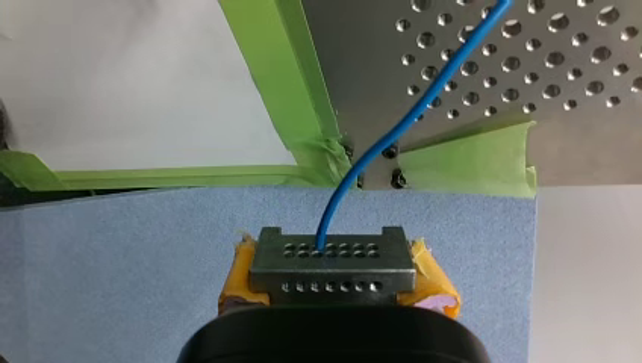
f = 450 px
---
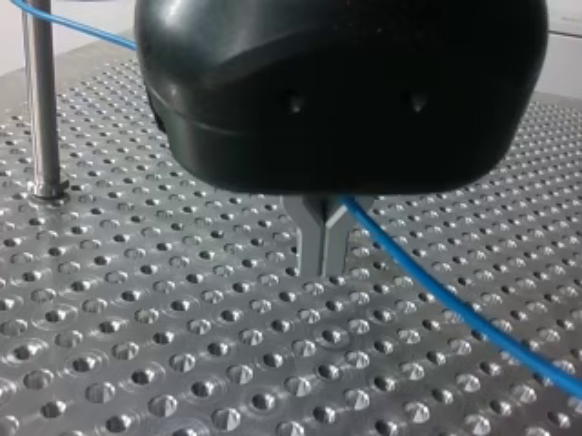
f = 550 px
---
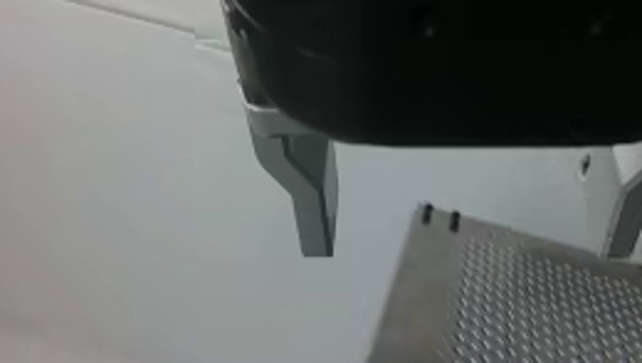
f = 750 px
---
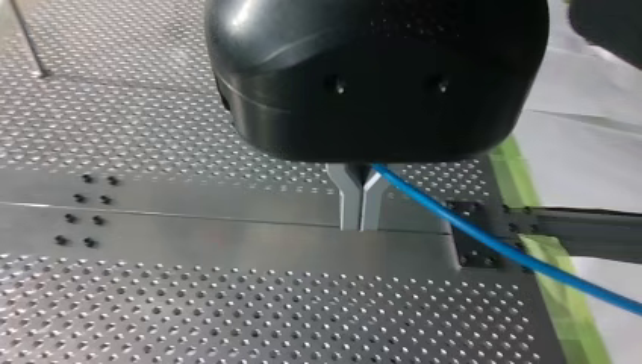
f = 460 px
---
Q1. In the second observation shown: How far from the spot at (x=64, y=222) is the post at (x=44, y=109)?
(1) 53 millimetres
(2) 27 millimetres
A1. 1

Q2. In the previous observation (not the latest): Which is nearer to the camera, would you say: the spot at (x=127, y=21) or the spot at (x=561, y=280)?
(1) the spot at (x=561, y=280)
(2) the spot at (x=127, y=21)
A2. 1

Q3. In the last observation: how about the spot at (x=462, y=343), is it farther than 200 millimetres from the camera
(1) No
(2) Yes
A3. 2

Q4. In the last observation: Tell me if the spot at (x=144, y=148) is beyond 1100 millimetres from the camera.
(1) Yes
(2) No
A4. 2

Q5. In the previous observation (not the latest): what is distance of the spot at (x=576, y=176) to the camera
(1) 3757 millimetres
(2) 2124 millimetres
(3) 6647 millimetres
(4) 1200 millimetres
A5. 4

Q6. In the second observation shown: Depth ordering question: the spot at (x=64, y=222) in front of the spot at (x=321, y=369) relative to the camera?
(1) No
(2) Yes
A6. 1

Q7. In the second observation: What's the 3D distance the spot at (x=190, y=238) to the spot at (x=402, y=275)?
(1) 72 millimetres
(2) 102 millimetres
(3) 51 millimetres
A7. 2

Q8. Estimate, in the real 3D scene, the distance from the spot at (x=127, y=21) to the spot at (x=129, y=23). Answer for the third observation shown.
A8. 6 millimetres

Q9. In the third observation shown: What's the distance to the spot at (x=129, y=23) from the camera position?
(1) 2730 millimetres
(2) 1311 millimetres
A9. 2

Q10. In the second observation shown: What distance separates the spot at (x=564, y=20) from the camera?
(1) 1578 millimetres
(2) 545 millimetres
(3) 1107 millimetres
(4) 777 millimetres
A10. 3

